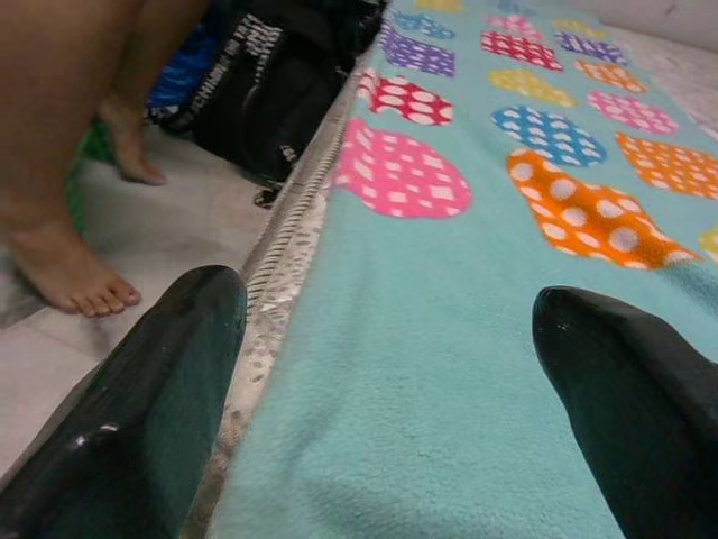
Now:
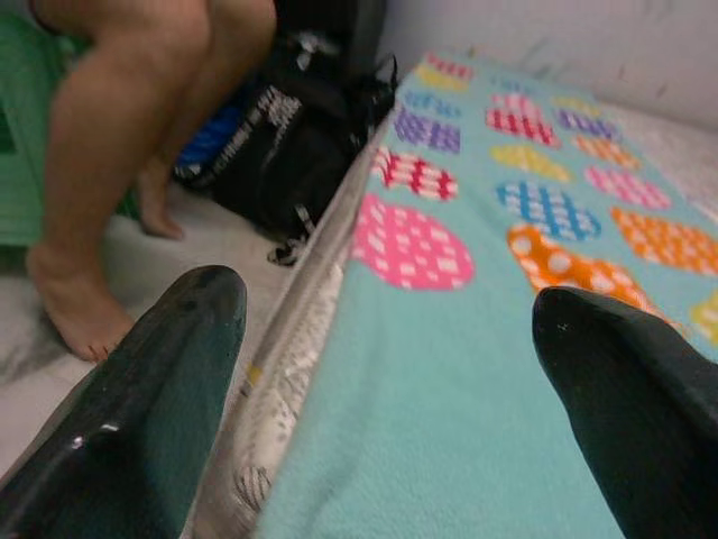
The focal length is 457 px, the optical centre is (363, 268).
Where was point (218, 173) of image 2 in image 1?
[196, 112]
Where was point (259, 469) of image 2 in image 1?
[233, 413]
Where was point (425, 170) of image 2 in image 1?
[417, 94]
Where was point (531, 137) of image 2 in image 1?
[531, 60]
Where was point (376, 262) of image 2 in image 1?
[363, 189]
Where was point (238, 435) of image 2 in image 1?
hidden
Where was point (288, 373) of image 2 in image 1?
[266, 309]
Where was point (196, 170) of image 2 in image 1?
[174, 109]
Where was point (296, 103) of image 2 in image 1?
[277, 30]
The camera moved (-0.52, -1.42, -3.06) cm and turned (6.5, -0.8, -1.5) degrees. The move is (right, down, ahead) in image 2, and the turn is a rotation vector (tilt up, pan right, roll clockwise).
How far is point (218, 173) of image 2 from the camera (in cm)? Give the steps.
Match in image 1: (196, 112)
Lens distortion: small
Corrected for the turn = (196, 112) rotated by (-6.5, 0.8, 1.5) degrees = (212, 165)
Parallax in y = 165 - 173 = -8 px, too small to triangulate
Depth by eye ≈ 110.1 cm
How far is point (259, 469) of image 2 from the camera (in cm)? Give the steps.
Match in image 1: (233, 413)
Lens distortion: small
Corrected for the turn = (233, 413) rotated by (-6.5, 0.8, 1.5) degrees = (230, 468)
Parallax in x = 230 - 259 = -29 px
Pixels from centre = 230 - 363 = -133 px
Depth = (focal length × move right - pixels from centre × move ahead) / parallax = (457 × (-0.52) - (-133) × (-3.06)) / (-29) = (-237.64 - 406.98) / (-29) = -644.62 / (-29) = 22.2 cm
